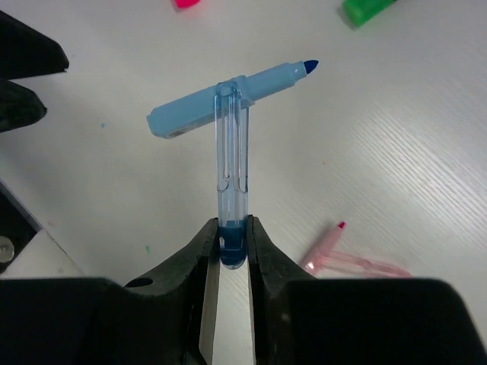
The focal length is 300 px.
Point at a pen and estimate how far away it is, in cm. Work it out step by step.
Location: (230, 118)
Endpoints: (231, 80), (231, 268)
Size in pixels = 268 − 80 = 188 px
True size ≈ 8.4 cm
Distance from the camera = focal length × true size ÷ size in pixels = 300 × 8.4 ÷ 188 = 13.4 cm
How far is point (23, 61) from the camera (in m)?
0.135
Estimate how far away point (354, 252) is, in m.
0.268
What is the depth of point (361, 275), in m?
0.268
